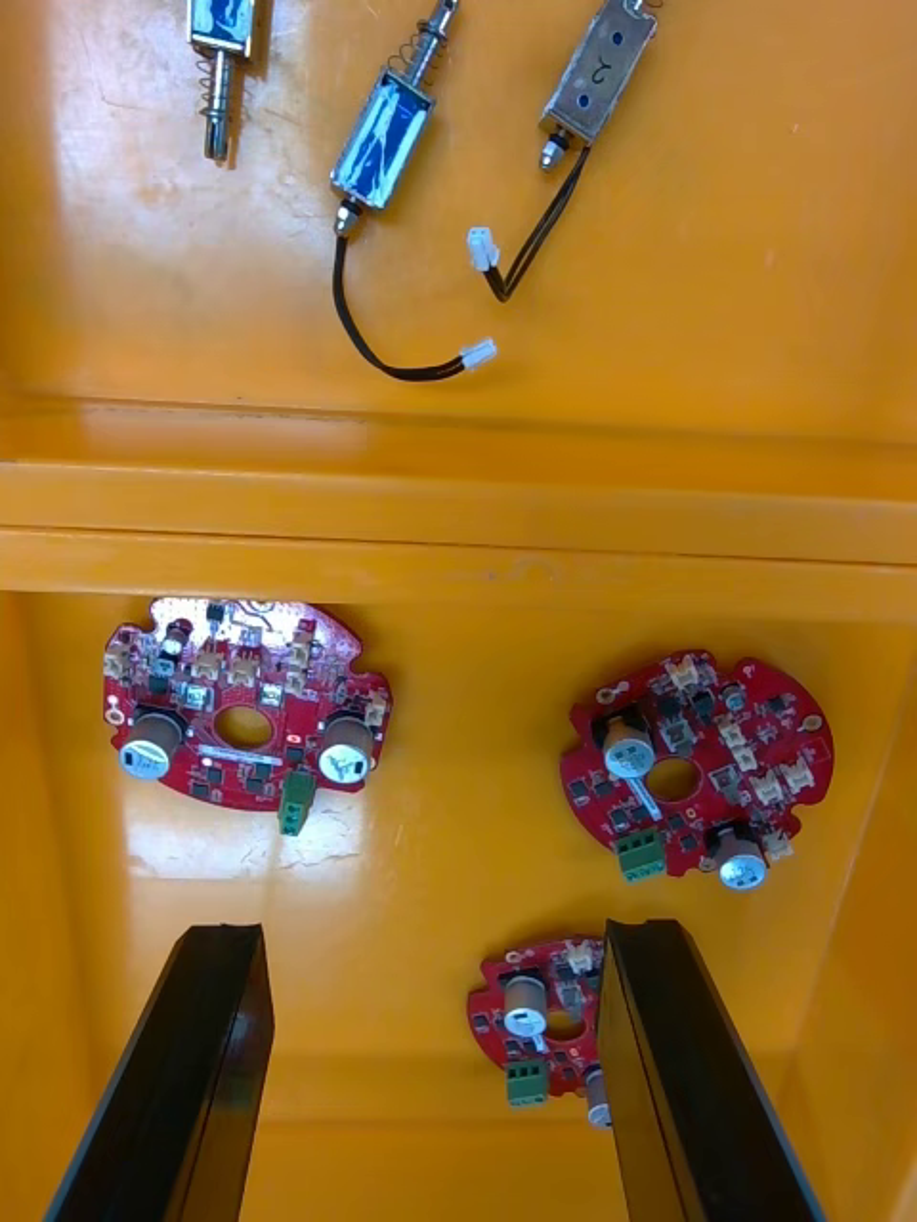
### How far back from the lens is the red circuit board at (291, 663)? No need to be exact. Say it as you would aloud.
two hundred thirty-six millimetres

